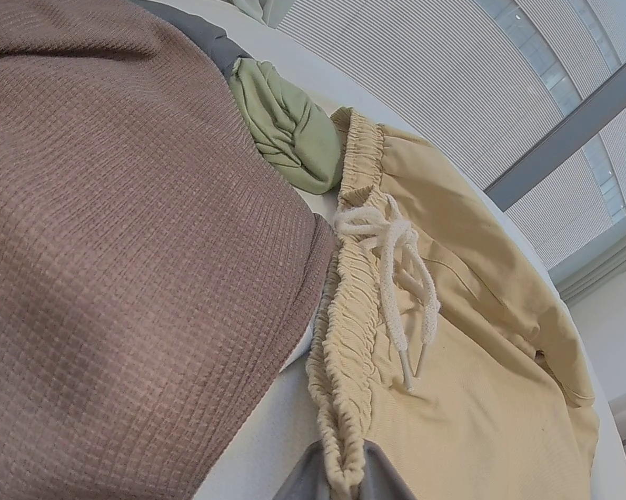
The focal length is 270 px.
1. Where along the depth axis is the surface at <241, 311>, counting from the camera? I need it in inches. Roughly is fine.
3
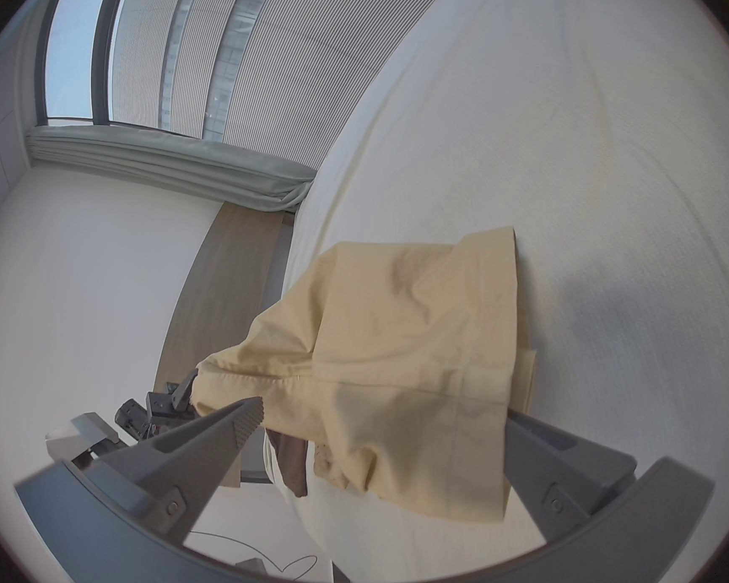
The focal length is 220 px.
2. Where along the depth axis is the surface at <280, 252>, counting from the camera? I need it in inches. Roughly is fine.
46
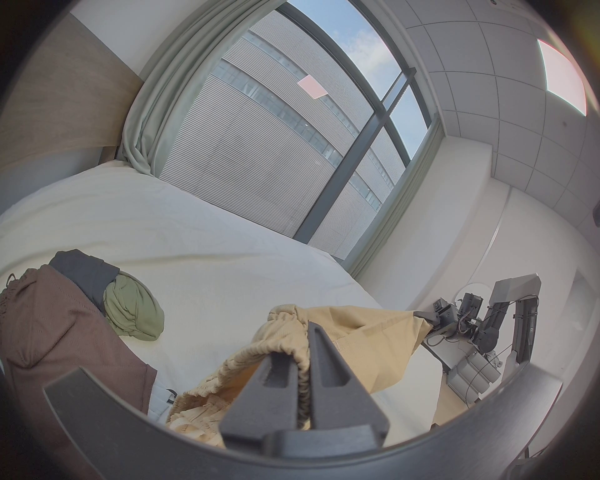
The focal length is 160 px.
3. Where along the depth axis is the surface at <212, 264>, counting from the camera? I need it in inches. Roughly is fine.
19
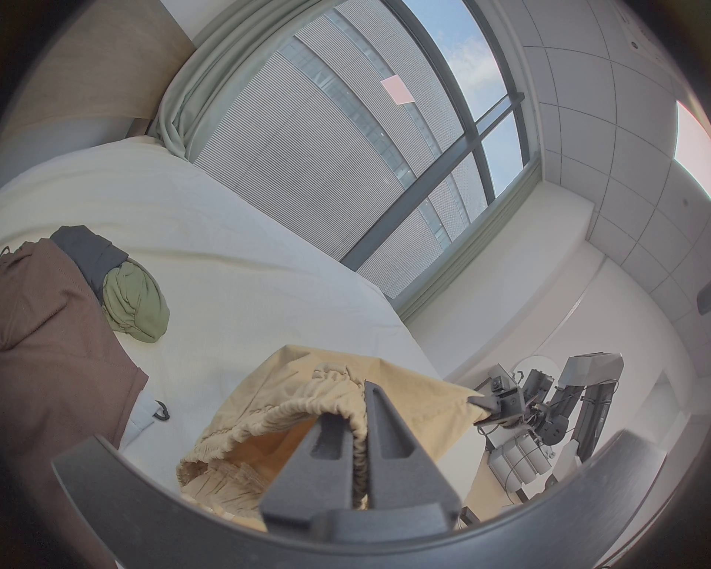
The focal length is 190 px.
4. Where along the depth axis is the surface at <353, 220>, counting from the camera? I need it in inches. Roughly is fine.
56
